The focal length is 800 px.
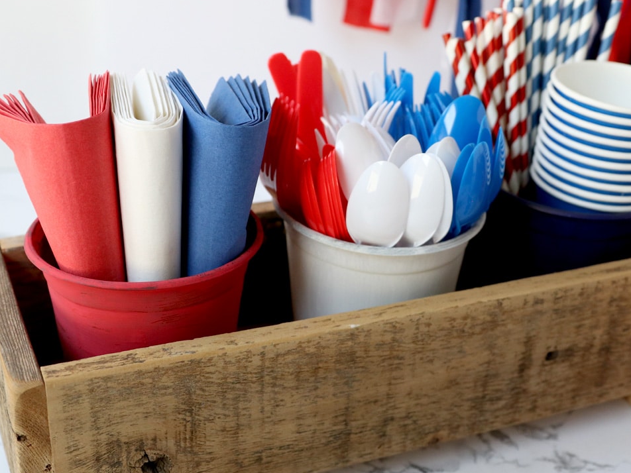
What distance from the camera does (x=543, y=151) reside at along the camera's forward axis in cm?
59

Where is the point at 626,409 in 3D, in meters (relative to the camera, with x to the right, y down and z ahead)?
(0.24, 0.13, 0.60)

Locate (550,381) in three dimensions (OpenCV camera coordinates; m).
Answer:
(0.16, 0.10, 0.55)

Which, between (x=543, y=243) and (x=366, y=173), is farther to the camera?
(x=543, y=243)

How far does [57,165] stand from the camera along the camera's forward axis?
1.35ft

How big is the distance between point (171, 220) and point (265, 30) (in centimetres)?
46

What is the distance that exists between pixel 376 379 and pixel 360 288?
6 cm

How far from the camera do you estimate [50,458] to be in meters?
0.42

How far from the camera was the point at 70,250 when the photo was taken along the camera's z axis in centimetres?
44

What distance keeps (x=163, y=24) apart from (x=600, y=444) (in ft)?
1.91

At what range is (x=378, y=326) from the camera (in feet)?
1.53

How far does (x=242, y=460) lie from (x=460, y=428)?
154 mm

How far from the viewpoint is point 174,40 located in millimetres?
845

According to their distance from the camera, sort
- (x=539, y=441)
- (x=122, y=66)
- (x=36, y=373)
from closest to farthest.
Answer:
(x=36, y=373) < (x=539, y=441) < (x=122, y=66)

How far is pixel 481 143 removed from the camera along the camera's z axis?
480 mm

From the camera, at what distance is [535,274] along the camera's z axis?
0.60 metres

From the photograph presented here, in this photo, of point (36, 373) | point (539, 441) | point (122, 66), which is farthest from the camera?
point (122, 66)

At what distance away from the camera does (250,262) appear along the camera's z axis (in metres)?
0.60

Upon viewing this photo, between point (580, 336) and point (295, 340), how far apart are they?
0.71ft

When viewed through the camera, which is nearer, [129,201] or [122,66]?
[129,201]

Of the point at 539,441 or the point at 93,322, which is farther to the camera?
the point at 539,441

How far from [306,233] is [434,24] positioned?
0.47 m

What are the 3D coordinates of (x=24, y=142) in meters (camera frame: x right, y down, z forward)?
(-0.15, -0.05, 0.41)
